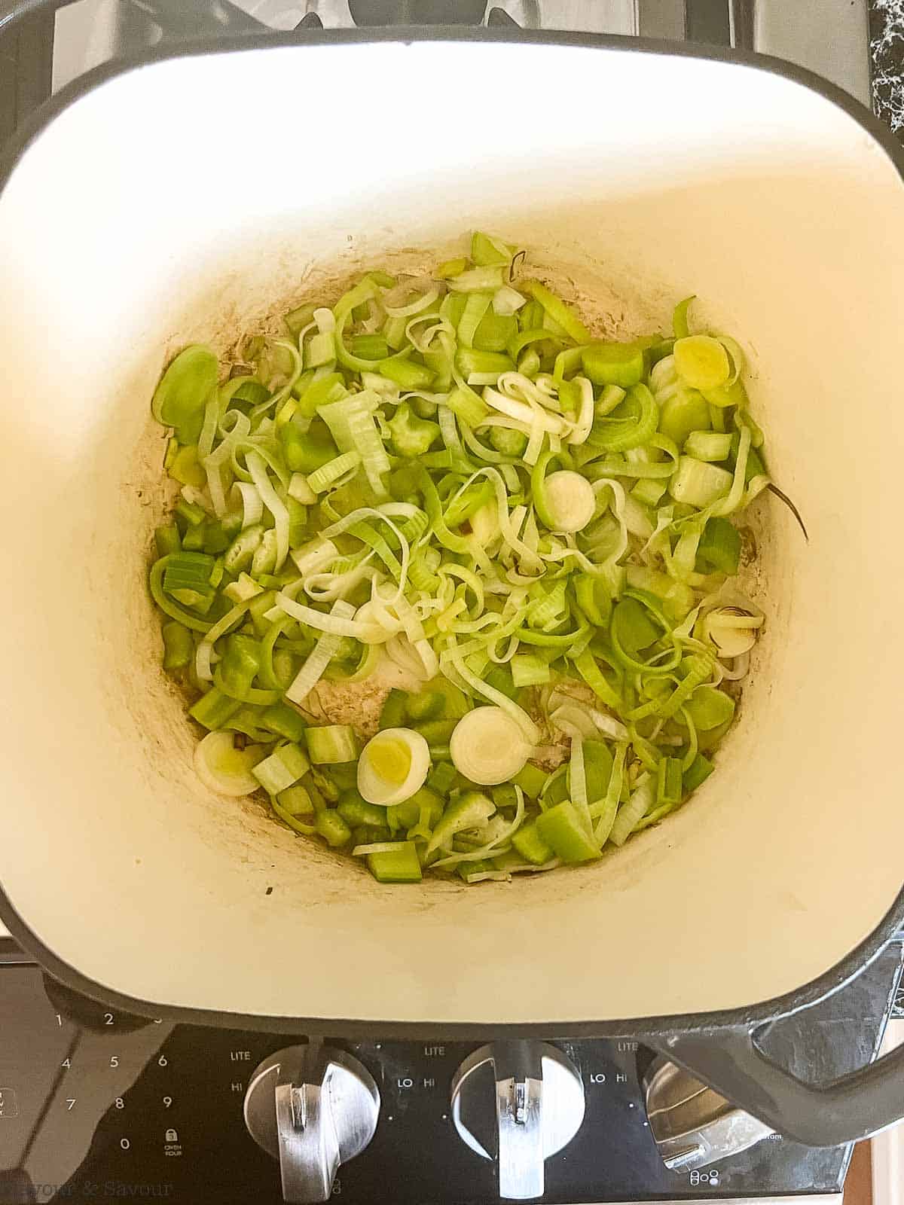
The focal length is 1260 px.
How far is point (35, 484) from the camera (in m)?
0.405
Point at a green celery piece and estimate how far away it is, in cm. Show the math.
Location: (186, 392)
Edges: (176, 437), (200, 343)
Size in pixels = sqrt((200 - 176)^2 + (437 - 343)^2) = 97 px
Actual size: about 3.5 cm
Depth = focal length * actual size / size in pixels = 1260 * 3.5 / 97 = 45.5 cm
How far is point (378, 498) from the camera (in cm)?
45.9
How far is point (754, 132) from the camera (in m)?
0.399
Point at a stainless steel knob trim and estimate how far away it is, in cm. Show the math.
Location: (694, 1120)
Edges: (644, 1084), (740, 1151)
Size in pixels = sqrt((740 - 644)^2 + (1151 - 1084)^2) = 117 px
Actual size: about 3.8 cm
Depth = focal length * actual size / size in pixels = 1260 * 3.8 / 117 = 40.9 cm
